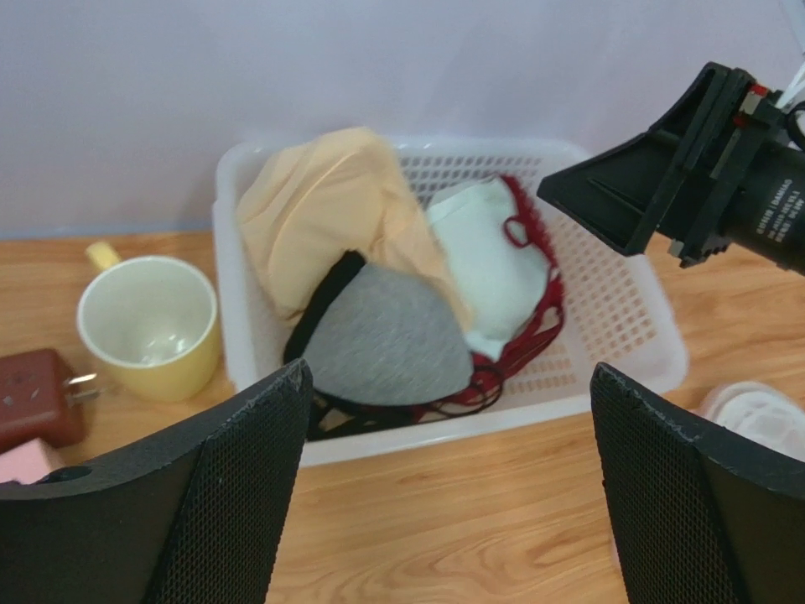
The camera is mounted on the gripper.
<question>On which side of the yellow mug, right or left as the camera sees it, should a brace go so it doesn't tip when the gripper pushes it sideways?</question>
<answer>Left</answer>
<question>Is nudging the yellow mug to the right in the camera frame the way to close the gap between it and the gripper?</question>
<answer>Yes</answer>
